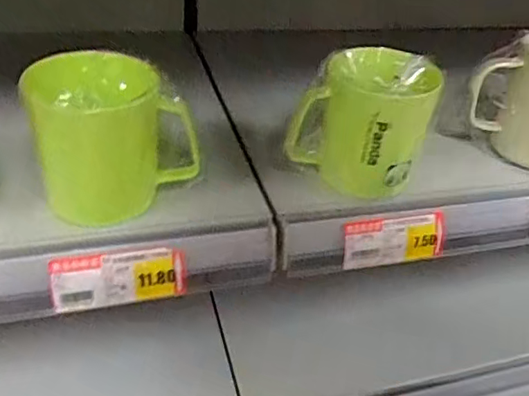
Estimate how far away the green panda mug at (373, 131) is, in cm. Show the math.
Edge pixels: (390, 48), (335, 190)
Physical size ≈ 12.3 cm
Size in the image = sqrt((390 - 335)^2 + (190 - 48)^2) = 152 px
Focal length ≈ 530 px
Depth = focal length * physical size / size in the image = 530 * 12.3 / 152 = 42.9 cm
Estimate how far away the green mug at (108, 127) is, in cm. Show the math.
Edge pixels: (81, 50), (127, 220)
Physical size ≈ 12.5 cm
Size in the image = sqrt((127 - 81)^2 + (220 - 50)^2) = 176 px
Depth = focal length * physical size / size in the image = 530 * 12.5 / 176 = 37.6 cm
